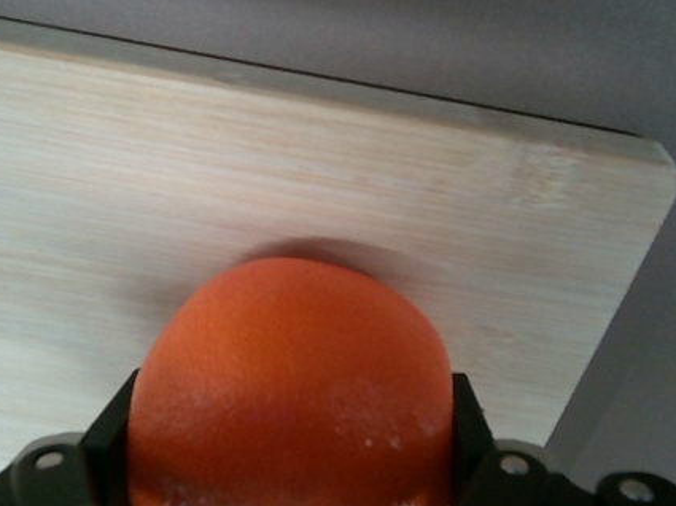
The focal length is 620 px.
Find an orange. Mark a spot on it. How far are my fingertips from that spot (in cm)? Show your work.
Where the fingertips would meet: at (300, 418), depth ≈ 16.4 cm
Orange: at (290, 416), depth ≈ 11.3 cm
Forward = object depth − fingertip depth = 11.3 − 16.4 = -5.1 cm
Right of the fingertips ≈ 0.1 cm
Down from the fingertips ≈ -2.0 cm
Straight-line distance = √(forward² + right² + down²) = √((-5.1)² + 0.1² + (-2.0)²) = 5.5 cm
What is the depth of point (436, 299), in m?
0.159
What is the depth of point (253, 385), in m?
0.115
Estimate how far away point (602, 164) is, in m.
0.138
